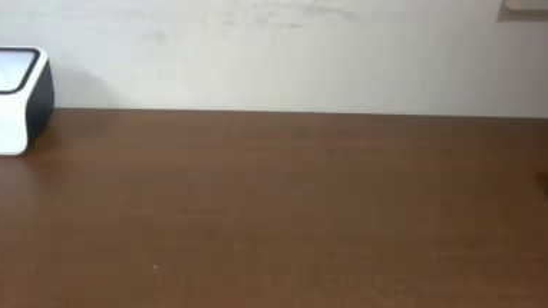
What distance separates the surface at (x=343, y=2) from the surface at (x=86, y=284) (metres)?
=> 0.437 m.
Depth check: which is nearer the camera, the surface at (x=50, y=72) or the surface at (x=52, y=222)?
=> The surface at (x=52, y=222).
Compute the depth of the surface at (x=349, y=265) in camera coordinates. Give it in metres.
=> 0.373 m.
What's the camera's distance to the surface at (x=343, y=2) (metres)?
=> 0.580 m.
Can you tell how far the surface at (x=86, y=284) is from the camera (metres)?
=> 0.327 m.
